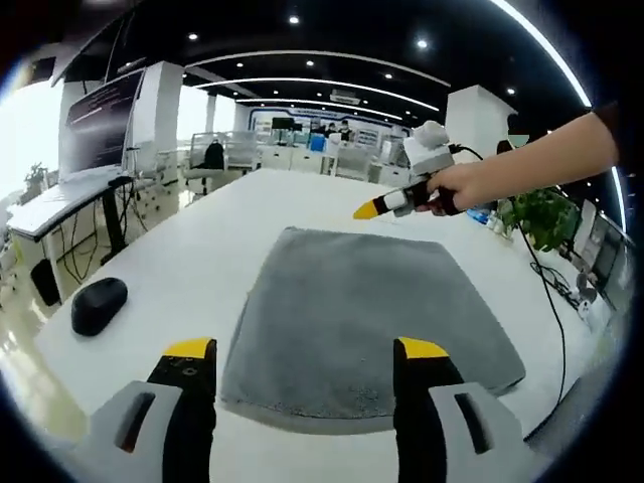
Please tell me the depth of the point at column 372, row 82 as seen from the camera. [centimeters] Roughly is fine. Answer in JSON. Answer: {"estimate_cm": 390}
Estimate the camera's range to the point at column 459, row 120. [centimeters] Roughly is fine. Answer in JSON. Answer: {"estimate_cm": 269}
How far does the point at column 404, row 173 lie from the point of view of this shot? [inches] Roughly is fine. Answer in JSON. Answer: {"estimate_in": 102}
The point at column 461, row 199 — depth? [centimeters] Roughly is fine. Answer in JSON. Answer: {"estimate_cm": 23}
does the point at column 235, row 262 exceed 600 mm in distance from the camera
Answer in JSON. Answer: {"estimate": false}
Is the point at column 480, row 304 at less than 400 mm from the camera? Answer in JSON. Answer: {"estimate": true}
